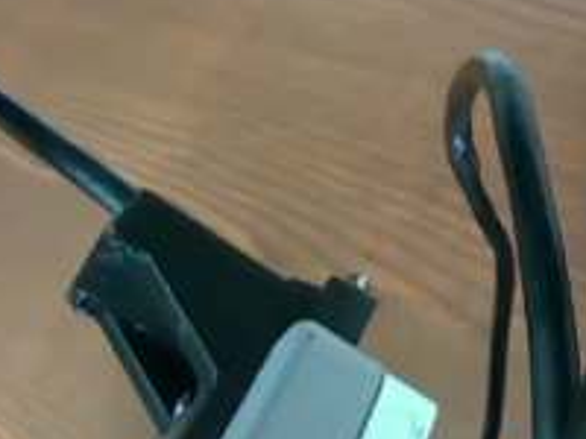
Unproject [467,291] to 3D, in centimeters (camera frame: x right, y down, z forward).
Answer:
(9.8, 4.1, 53.0)

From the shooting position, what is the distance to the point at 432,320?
1.762 feet

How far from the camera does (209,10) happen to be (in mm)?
755

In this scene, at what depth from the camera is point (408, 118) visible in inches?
23.72

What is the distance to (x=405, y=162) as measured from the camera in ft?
1.94

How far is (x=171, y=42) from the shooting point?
76.4 centimetres

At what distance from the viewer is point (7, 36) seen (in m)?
0.89

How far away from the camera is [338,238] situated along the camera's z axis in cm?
60.0

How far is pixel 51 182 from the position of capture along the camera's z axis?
0.78m

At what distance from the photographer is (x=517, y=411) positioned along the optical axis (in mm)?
488
